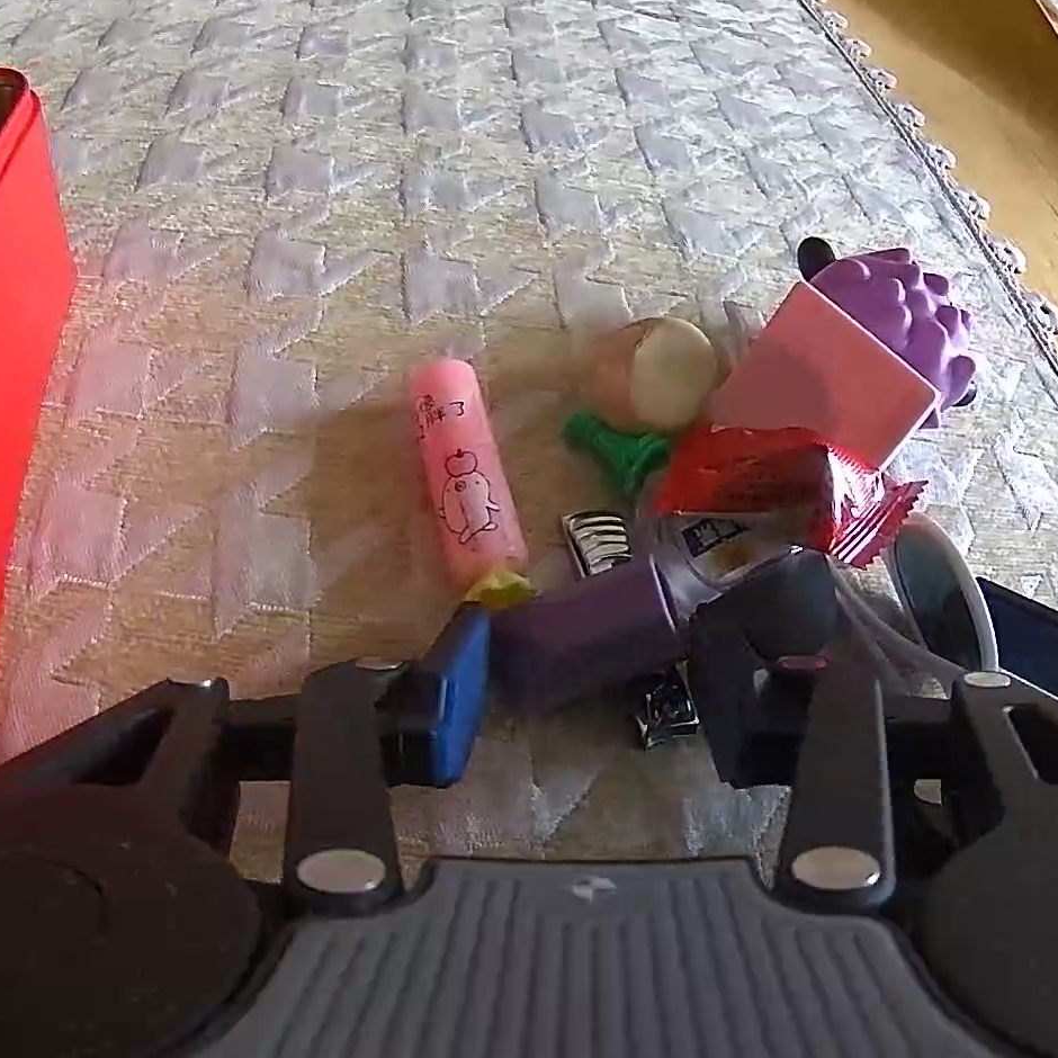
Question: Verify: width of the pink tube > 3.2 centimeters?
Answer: no

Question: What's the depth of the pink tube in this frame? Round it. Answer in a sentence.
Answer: It's about 17 centimeters away.

